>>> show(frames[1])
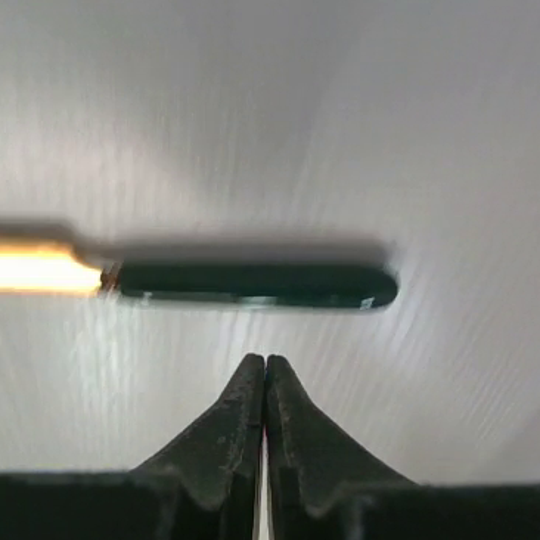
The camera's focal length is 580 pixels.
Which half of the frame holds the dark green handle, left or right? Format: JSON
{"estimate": "right"}
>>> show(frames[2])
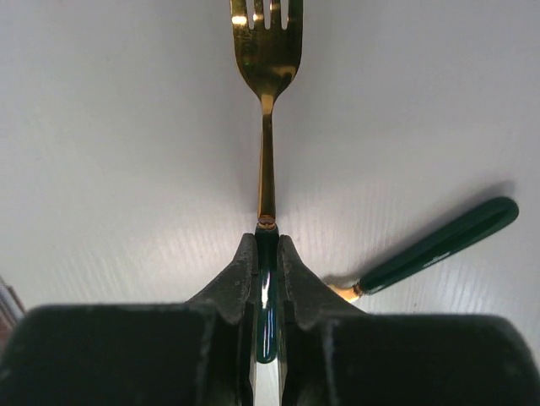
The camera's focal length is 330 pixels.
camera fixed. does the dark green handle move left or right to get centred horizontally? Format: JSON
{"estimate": "left"}
